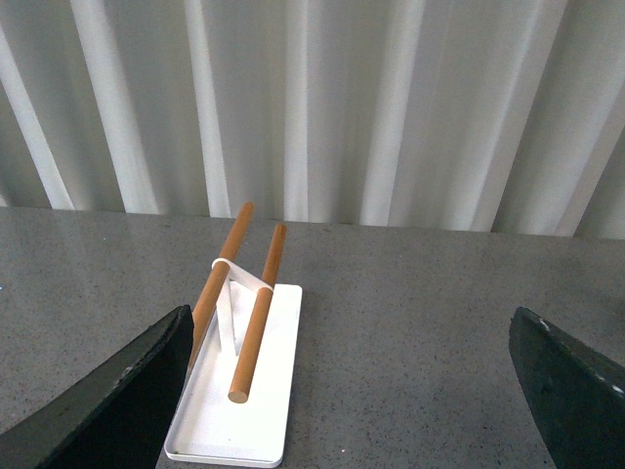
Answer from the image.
Between the rack located at 240,390 and the desktop located at 411,321, which is nearer the lens?
Answer:
the rack
camera to point 362,44 distance pls
Answer:
567 mm
Which has the lower depth value, point 453,85 or point 393,446?
Answer:
point 393,446
what's the real distance the rack located at 240,390 to the desktop located at 411,321
Answer:
293 mm
Which of these is closer to the viewer: point 314,398 or point 148,443?
Answer:
point 148,443
Quick one: depth of point 170,373?
Answer:
86 mm
